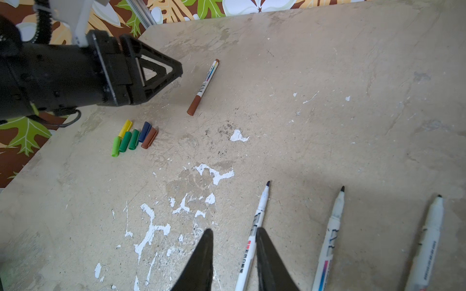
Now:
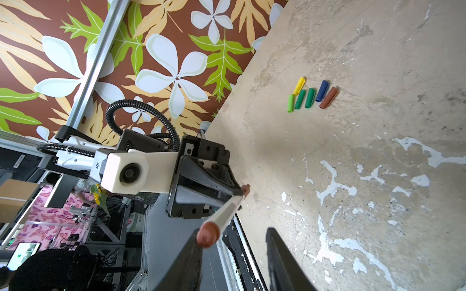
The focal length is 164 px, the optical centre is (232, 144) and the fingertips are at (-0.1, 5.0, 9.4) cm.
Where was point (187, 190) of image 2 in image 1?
out of view
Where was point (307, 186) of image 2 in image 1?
[126, 242]
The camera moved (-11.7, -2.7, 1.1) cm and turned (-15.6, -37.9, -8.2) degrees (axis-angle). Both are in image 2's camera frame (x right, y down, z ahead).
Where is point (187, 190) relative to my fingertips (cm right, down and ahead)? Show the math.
Match in image 1: out of view, so can't triangulate
Estimated depth ≈ 18.3 cm
Right of the camera ≈ -5.0 cm
Down from the camera ≈ 4.8 cm
From the fingertips = (right, down, depth) − fingertips = (-5.0, 4.8, 18.3) − (-0.1, 5.0, 9.4) = (-4.9, -0.2, 8.9) cm
Would closing now pinch that exact spot? no
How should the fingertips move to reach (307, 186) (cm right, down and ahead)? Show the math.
Match in image 1: (126, 242)
Lens distortion: small
Corrected for the turn = (126, 242) rotated by (15.6, 37.9, 8.2) degrees = (243, 172)
Shift in x = 243 − 307 = -64 px
Pixels from centre = 243 − 232 = 11 px
Depth = (focal length × move right − pixels from centre × move ahead) / shift = (164 × (-11.7) − 11 × 1.1) / (-64) = (-1918.8 − 12.1) / (-64) = -1930.9 / (-64) = 30.2 cm
Right of the camera ≈ 13.8 cm
Down from the camera ≈ 7.2 cm
From the fingertips = (right, down, depth) − fingertips = (13.8, 7.2, 30.2) − (-0.1, 5.0, 9.4) = (13.9, 2.2, 20.8) cm
Would closing now pinch that exact spot? no
